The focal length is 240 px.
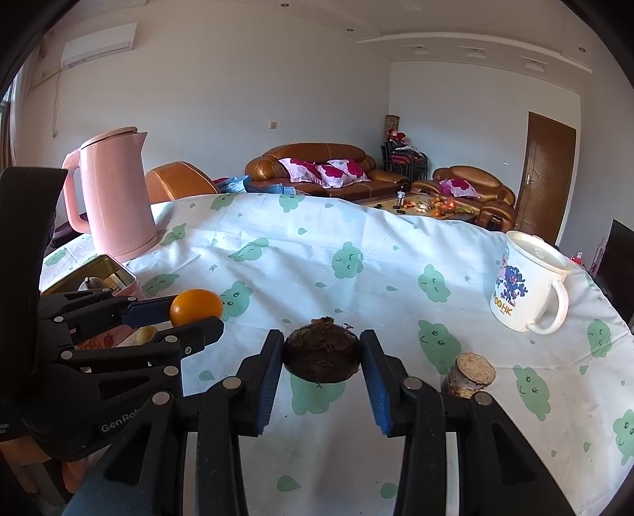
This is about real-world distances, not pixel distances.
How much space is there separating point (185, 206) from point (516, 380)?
57.2 cm

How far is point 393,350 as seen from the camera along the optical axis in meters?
0.20

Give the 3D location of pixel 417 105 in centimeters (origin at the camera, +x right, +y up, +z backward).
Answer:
(172.5, 298.3, -332.0)

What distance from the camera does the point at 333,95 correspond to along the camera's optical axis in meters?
2.85

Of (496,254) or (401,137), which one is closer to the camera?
(496,254)

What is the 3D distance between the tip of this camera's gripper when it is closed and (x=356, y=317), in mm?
115

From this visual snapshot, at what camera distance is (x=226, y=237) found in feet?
1.22

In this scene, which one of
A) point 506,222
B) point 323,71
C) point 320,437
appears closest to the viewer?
point 320,437

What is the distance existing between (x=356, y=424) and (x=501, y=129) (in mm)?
4352

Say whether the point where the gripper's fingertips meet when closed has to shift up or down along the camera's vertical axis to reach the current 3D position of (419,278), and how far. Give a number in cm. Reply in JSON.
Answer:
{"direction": "up", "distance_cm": 2.9}

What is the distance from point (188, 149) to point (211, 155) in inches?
11.35

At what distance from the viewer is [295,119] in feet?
8.76

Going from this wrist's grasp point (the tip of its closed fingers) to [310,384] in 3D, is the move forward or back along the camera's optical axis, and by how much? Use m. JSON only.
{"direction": "forward", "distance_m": 0.038}

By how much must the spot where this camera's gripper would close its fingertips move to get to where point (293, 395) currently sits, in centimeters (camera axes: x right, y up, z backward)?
(-2.0, -5.1, -3.1)

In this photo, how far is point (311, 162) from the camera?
2.69 m

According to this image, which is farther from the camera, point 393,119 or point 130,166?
point 393,119

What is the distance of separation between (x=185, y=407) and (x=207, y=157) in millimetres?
2707

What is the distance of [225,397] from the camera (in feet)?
0.22

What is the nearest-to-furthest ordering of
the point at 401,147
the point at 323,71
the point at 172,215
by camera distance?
the point at 172,215
the point at 323,71
the point at 401,147

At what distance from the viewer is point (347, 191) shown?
2.46 m

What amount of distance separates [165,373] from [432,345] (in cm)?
21.0

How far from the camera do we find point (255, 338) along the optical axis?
207mm

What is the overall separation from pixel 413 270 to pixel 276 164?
7.936 feet

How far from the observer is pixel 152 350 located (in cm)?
9.4

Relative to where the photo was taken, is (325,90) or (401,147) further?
(401,147)

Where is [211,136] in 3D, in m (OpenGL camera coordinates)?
(-1.140, 1.442, -2.087)

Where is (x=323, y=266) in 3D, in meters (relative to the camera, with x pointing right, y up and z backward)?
(0.005, 0.009, -0.324)
